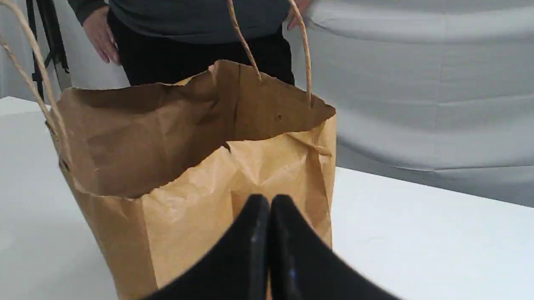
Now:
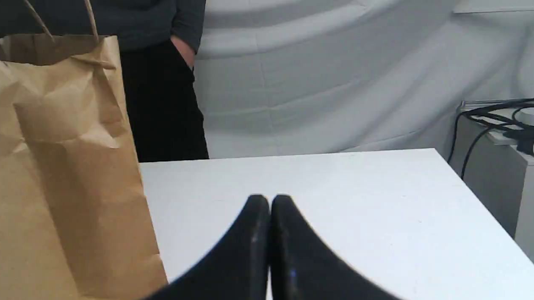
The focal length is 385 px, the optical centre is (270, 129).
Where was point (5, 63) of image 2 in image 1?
[228, 147]
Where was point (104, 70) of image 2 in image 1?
[320, 156]
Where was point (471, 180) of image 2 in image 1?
out of view
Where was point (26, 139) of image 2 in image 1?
hidden
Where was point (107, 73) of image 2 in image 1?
[322, 161]
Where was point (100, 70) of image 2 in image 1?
[314, 155]
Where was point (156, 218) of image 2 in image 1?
hidden
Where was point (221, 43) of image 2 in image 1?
[400, 26]
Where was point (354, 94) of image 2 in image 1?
out of view
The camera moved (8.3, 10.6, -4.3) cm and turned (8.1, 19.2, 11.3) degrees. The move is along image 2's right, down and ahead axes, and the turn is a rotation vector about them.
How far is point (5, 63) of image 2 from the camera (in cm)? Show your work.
In image 1: (228, 147)
Lens distortion: small
Corrected for the turn = (228, 147) rotated by (-8.1, -19.2, -11.3) degrees = (96, 230)
Disparity in y = 230 - 63 = 167 px
Pixels from centre = 230 - 129 = 101 px
Depth = (focal length * move down - pixels from centre * move ahead) / disparity = (385 * 10.6 - 101 * (-4.3)) / 167 = (4081 - (-434.3)) / 167 = 4515.3 / 167 = 27.0 cm
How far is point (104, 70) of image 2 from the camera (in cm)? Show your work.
In image 1: (320, 156)
Lens distortion: small
Corrected for the turn = (320, 156) rotated by (-8.1, -19.2, -11.3) degrees = (200, 215)
Disparity in y = 215 - 70 = 145 px
Pixels from centre = 215 - 129 = 86 px
Depth = (focal length * move down - pixels from centre * move ahead) / disparity = (385 * 10.6 - 86 * (-4.3)) / 145 = (4081 - (-369.8)) / 145 = 4450.8 / 145 = 30.7 cm
